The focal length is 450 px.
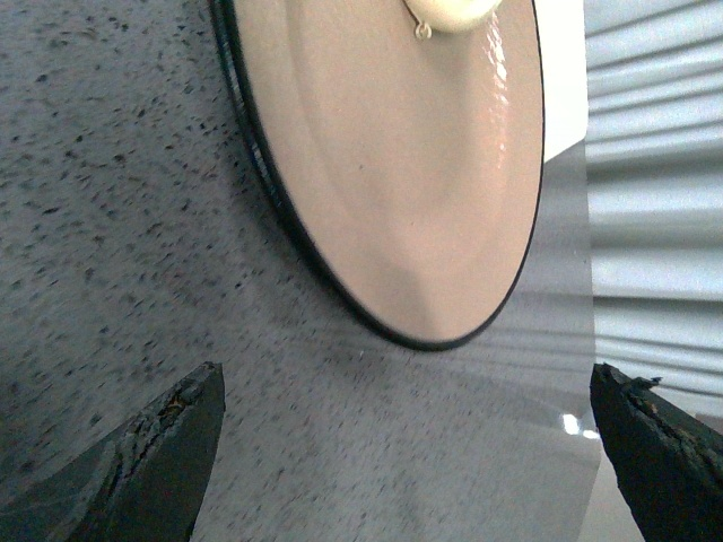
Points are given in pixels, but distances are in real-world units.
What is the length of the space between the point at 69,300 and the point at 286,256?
0.075 meters

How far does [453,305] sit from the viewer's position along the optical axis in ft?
0.610

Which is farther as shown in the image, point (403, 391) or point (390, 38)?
point (403, 391)

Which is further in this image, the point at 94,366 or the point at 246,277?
the point at 246,277

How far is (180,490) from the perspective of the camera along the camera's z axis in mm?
82

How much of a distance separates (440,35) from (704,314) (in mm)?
568

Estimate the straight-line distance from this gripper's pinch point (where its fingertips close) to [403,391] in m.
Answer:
0.145

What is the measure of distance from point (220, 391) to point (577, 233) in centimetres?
54.7

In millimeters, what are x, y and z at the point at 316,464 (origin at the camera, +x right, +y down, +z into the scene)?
(-19, 78, 187)

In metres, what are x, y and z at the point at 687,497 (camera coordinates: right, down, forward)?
(0.054, 0.036, 0.073)

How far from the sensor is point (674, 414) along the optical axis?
0.079 m

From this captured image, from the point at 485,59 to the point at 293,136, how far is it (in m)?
0.172

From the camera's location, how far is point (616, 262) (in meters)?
0.618

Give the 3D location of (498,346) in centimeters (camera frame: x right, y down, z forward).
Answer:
(10.6, 5.4, 34.8)

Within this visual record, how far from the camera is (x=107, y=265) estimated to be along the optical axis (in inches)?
4.72

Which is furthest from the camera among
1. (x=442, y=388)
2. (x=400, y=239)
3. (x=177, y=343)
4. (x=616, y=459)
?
(x=442, y=388)

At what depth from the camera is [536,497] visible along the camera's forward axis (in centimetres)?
43.3

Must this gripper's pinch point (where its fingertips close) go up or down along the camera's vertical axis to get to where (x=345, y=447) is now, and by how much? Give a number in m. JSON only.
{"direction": "down", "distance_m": 0.054}

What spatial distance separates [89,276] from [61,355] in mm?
21

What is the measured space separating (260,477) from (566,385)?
1.481 ft

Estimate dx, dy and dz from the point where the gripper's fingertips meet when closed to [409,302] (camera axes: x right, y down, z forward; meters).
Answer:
(0.009, -0.014, 0.059)

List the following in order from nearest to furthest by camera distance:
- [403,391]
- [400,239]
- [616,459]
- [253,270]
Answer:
1. [616,459]
2. [253,270]
3. [400,239]
4. [403,391]

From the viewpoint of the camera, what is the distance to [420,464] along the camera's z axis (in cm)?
25.6

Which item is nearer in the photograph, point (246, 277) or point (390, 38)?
point (246, 277)

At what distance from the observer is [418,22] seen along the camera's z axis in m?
0.194

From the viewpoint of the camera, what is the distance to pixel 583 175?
0.572 m

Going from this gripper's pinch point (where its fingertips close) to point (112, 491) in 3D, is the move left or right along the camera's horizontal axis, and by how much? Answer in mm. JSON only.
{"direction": "left", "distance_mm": 44}
